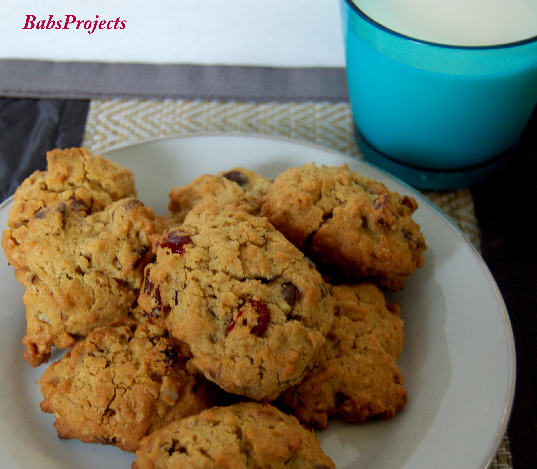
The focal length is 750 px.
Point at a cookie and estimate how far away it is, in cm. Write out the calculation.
Position in the image: (238, 300)
Opposite edges: (177, 229), (303, 375)
Span in pixels = sqrt((303 - 177)^2 + (375 - 229)^2) = 193 px
Real span: about 7.0 cm
Depth = focal length * real span / span in pixels = 750 * 7.0 / 193 = 27.2 cm
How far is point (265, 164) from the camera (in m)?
0.344
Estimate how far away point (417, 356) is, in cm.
29.8
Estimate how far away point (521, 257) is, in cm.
35.5
